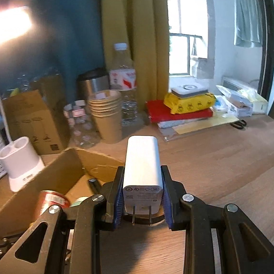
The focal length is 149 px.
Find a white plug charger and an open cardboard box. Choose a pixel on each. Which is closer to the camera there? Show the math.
White plug charger: at (142, 166), depth ≈ 10.6 cm
Open cardboard box: at (31, 185), depth ≈ 16.7 cm
Depths: 10.6 < 16.7
Answer: white plug charger
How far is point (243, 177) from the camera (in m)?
0.223
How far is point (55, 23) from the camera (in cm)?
25.2
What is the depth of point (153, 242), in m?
0.157
